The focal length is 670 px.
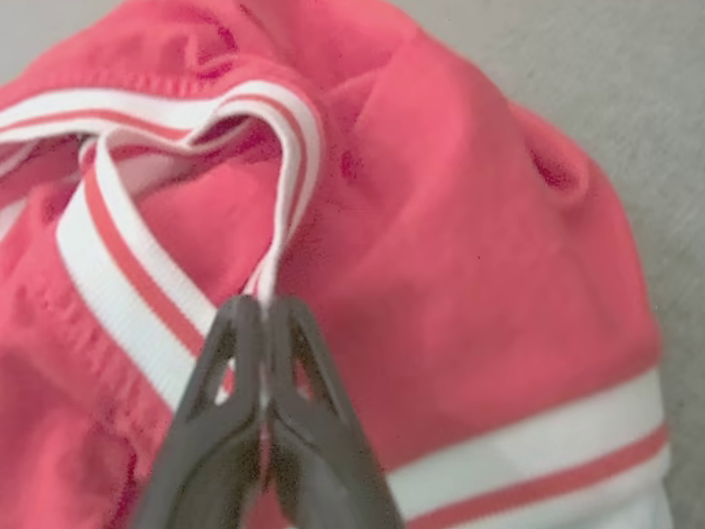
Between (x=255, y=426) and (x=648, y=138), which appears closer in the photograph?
(x=255, y=426)

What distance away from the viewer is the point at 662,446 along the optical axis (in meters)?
0.114

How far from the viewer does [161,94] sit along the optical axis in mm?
135

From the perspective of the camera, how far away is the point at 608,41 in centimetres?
26.7

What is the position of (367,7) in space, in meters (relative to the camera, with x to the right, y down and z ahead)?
(0.003, -0.064, 0.166)

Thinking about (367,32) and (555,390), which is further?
(367,32)

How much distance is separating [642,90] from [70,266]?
0.201m

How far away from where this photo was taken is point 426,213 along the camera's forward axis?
11.7 cm

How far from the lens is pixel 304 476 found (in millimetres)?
72

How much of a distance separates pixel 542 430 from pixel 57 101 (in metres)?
0.116

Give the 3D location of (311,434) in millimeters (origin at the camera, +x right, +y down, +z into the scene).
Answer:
(-5, 19, 74)

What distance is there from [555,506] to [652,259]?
0.090m

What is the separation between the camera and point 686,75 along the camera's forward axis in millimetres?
237

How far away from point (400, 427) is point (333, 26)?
103 millimetres

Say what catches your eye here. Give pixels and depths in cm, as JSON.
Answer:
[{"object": "garment", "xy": [482, 207], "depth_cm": 11.9}]

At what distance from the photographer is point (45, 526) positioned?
0.093 metres

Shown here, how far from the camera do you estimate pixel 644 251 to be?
0.178 meters
